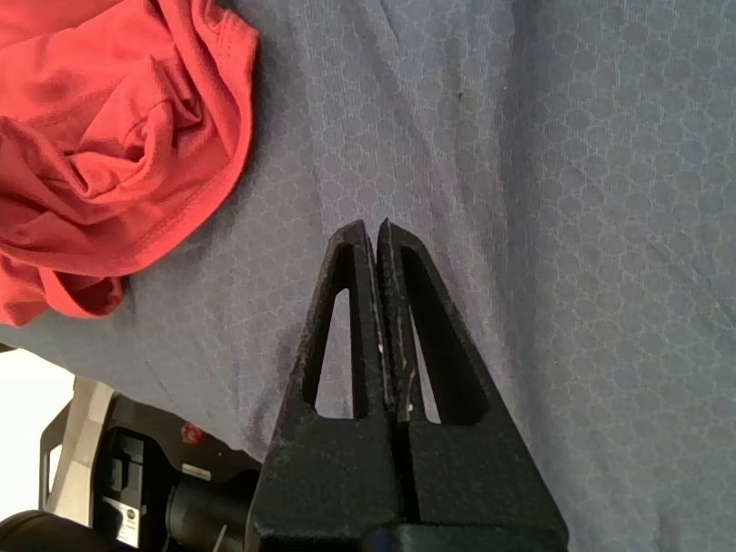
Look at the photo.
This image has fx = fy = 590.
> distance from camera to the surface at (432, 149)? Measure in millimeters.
Depth: 200 mm.
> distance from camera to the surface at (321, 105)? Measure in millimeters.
Depth: 212 mm.
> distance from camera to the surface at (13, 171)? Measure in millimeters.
Depth: 220 mm.
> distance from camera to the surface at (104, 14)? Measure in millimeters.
Depth: 229 mm.
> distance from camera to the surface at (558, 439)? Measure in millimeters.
Depth: 203 mm.
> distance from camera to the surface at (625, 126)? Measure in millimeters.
Depth: 184 mm.
